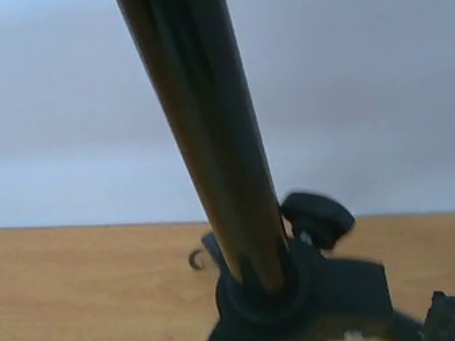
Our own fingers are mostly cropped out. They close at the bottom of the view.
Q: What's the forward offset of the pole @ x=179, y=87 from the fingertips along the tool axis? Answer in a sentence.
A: Along the gripper's pointing direction, the pole @ x=179, y=87 lies ahead of the fingertips by 25 mm.
